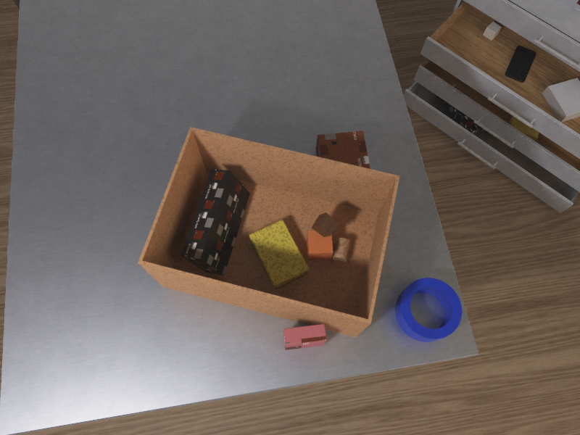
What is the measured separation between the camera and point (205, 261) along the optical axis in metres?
0.86

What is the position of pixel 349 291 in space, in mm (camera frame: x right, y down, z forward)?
(115, 142, 927)

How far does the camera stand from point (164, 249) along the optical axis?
34.10 inches

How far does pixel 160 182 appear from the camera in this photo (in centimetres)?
100.9

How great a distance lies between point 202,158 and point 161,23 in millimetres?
426

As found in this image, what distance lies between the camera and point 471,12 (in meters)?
1.75

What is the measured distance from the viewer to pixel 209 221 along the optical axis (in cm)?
86.9

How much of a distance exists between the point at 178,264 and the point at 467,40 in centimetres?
134.9

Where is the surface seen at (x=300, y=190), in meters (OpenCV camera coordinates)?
(0.021, -0.055, 0.979)

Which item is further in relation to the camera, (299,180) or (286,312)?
(299,180)

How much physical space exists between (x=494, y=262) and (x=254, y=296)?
1.23 meters

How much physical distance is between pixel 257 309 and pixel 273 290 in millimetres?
56

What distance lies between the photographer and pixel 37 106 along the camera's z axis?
1072 millimetres

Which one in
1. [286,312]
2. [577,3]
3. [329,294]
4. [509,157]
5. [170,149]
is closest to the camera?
[286,312]

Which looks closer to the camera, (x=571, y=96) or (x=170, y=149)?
(x=170, y=149)

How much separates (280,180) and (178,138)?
10.18 inches

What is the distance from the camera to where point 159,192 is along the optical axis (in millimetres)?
1001

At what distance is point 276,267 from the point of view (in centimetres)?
91.2

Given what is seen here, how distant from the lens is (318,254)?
911 mm

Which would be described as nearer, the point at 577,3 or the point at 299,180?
the point at 299,180

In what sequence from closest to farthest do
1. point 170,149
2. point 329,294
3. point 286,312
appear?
point 286,312 → point 329,294 → point 170,149

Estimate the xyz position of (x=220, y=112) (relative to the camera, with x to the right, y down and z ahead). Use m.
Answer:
(-0.154, -0.233, 1.072)

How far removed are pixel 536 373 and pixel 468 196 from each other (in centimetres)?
64.6
